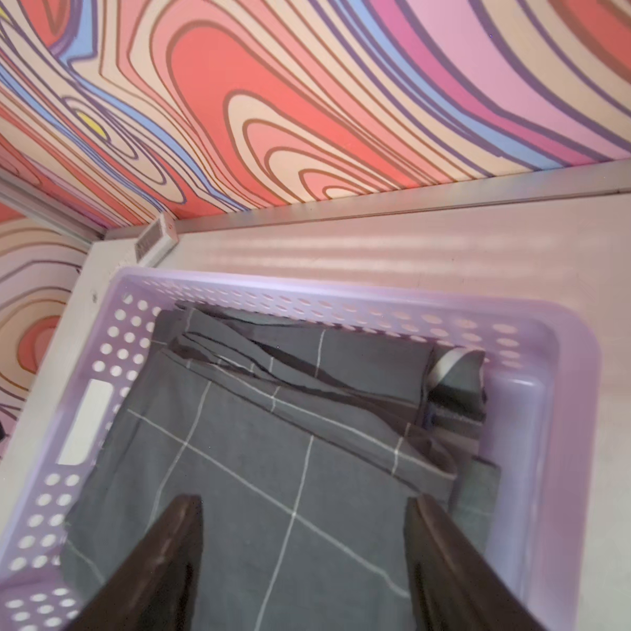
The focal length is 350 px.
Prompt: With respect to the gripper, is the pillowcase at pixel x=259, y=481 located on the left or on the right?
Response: left

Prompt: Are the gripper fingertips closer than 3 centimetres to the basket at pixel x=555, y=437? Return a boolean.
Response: false

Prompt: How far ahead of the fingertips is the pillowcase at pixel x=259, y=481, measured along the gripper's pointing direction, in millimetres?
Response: 82 millimetres

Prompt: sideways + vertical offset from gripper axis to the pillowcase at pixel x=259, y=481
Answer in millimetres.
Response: left: 33 millimetres and down: 86 millimetres

